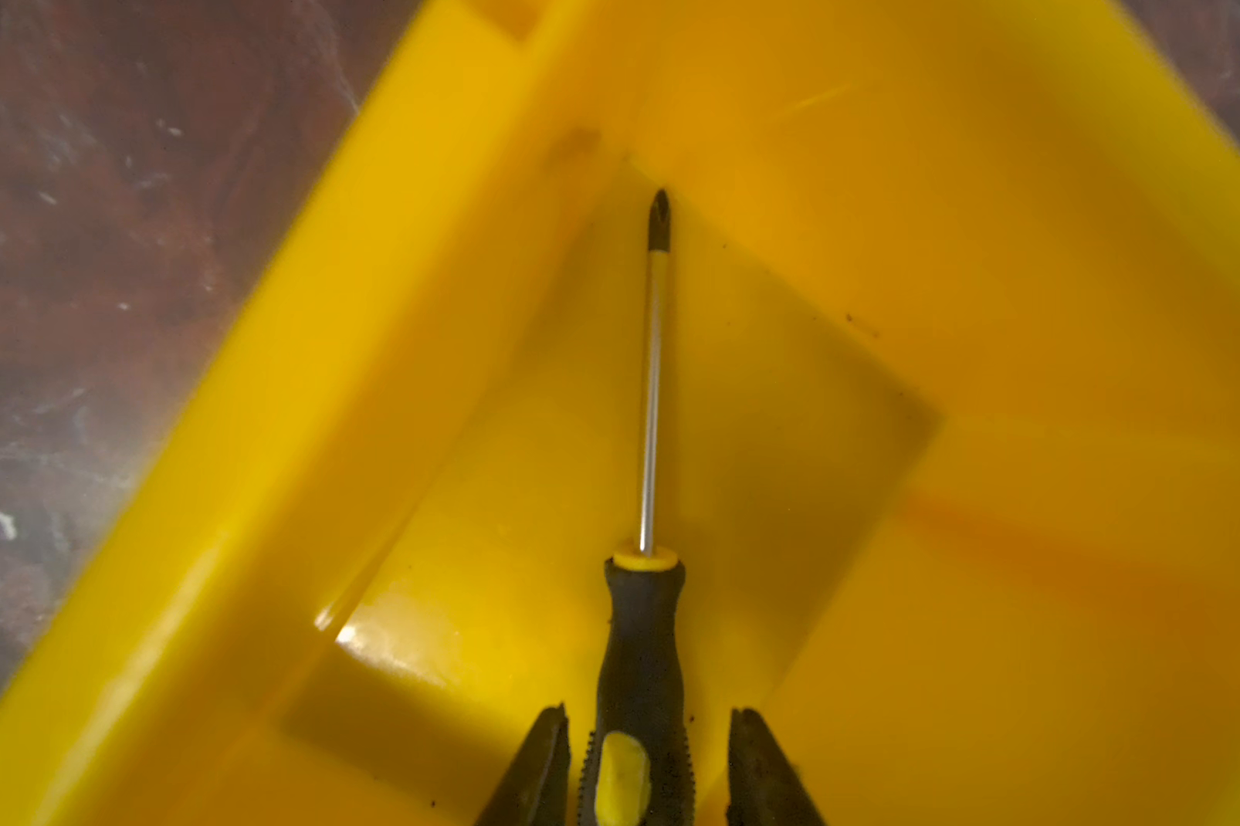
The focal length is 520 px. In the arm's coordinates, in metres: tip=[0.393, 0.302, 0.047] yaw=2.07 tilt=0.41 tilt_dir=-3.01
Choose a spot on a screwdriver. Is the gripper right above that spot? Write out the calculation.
Screwdriver: pixel (641, 650)
Spot straight below the gripper: (627, 686)
Error right in the picture ≈ 0.003 m
Error up in the picture ≈ 0.006 m
Picture right, in the arm's axes = (cos(yaw), sin(yaw)) = (cos(2.07), sin(2.07)) = (-0.479, 0.878)
Picture up, in the arm's axes = (-sin(yaw), cos(yaw)) = (-0.878, -0.479)
Move = error right × picture right + error up × picture up = 0.003 × (-0.479, 0.878) + 0.006 × (-0.878, -0.479) = (-0.007, 0.000) m
Goal = tip + move = (0.393, 0.302) + (-0.007, 0.000) = (0.386, 0.302) m
Distance to move = √((-0.007)² + 0.000²) = 0.007 m
Lined up (within 0.02 m)? 0.007 < 0.02, so yes
